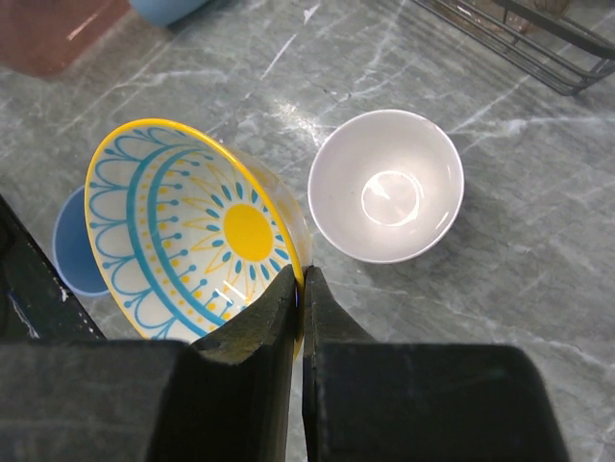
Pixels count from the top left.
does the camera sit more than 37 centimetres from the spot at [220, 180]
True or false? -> false
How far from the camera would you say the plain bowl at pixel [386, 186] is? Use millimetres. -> 320 millimetres
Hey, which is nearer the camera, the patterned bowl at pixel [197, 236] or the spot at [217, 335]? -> the spot at [217, 335]
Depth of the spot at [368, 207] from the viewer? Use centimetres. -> 32.1 centimetres
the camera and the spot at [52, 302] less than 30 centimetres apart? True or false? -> false
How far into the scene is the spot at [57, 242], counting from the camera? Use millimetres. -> 292 millimetres
